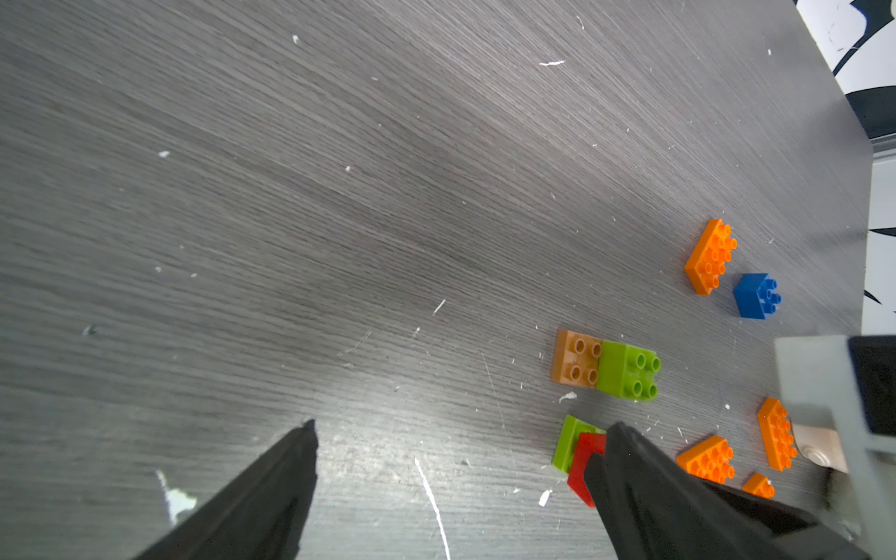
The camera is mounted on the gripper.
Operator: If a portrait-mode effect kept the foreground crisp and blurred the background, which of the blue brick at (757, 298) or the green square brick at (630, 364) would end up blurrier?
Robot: the blue brick
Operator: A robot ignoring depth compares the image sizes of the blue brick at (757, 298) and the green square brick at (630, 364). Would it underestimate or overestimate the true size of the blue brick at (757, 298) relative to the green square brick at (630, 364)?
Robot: underestimate
